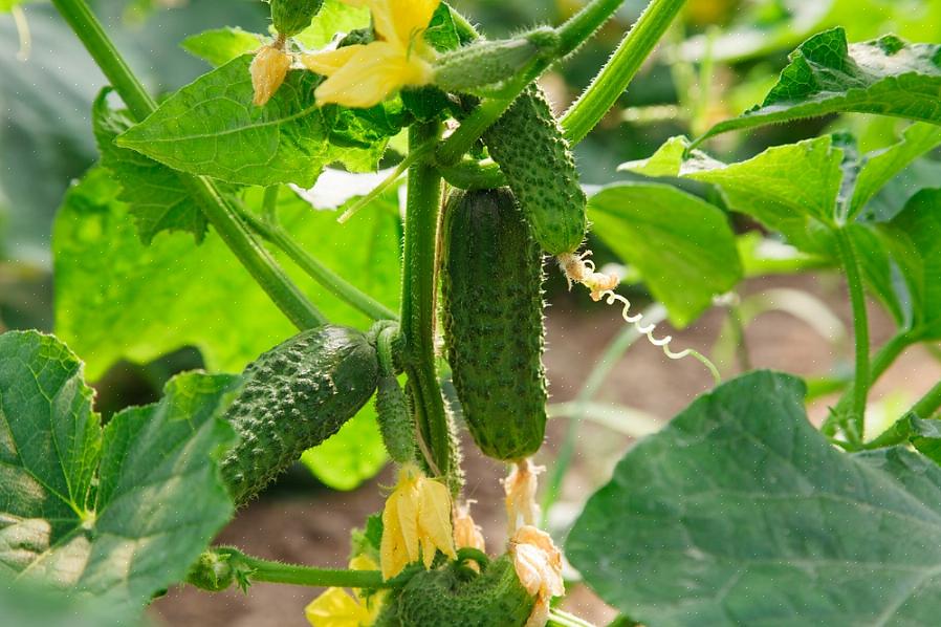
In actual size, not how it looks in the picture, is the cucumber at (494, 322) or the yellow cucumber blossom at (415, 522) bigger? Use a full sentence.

In actual size, the bigger of the yellow cucumber blossom at (415, 522) and the cucumber at (494, 322) is the cucumber.

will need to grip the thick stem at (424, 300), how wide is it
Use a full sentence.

The true width of the thick stem at (424, 300) is 0.5 in.

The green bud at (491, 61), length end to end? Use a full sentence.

A ruler laid along the green bud at (491, 61) would read about 1.6 in.

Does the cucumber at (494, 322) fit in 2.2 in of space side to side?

yes

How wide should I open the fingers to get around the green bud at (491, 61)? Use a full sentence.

The physical width of the green bud at (491, 61) comes out to 0.6 in.

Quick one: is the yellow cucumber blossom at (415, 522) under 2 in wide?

yes

